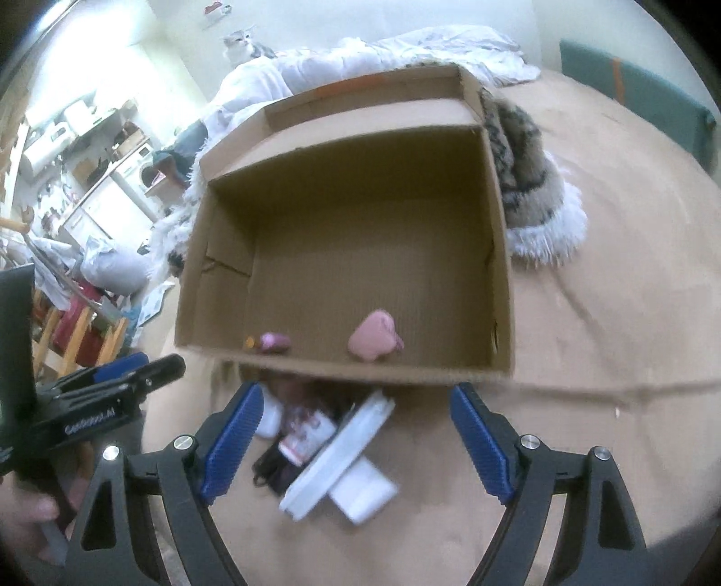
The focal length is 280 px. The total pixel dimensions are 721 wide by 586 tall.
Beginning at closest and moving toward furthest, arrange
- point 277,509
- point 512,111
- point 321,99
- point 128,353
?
point 277,509, point 512,111, point 321,99, point 128,353

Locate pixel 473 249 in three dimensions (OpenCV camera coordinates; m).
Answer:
(0.111, -0.060, 0.246)

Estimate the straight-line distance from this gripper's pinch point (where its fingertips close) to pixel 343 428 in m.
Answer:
0.09

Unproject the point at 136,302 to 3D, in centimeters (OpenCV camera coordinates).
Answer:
(-154.2, -6.6, 148.5)

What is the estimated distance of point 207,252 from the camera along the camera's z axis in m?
0.26

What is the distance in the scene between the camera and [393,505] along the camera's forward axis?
0.18 m

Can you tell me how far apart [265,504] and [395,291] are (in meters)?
0.24

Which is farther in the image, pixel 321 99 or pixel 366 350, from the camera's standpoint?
pixel 321 99

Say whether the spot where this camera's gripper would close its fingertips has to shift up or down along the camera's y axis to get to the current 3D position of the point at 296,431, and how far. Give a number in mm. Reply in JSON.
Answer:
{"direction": "down", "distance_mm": 58}

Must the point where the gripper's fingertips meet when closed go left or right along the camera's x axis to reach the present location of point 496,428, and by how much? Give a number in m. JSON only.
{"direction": "right", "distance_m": 0.041}

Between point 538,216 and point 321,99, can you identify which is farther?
point 321,99

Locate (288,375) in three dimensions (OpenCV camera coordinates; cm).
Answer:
(-6.6, 6.0, 25.1)

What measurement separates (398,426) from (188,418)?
0.836 feet

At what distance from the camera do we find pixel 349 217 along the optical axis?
300 millimetres

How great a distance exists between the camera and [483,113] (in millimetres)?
157

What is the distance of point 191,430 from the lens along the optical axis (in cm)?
26.9

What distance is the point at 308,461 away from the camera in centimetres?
20.5

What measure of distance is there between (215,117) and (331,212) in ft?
1.55

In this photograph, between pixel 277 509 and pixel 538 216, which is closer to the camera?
pixel 277 509

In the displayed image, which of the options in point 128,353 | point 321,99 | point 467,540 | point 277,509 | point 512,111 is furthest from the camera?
point 128,353

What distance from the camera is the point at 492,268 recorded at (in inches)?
7.72

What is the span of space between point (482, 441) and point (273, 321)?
10.79 inches

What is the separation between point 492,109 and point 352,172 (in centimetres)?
20.1

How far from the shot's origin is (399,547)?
0.16m

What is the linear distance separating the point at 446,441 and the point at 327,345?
0.15 m

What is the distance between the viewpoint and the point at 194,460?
2.36 inches

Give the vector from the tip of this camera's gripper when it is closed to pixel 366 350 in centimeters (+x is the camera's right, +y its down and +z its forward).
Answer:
(0.7, -0.1, 12.2)
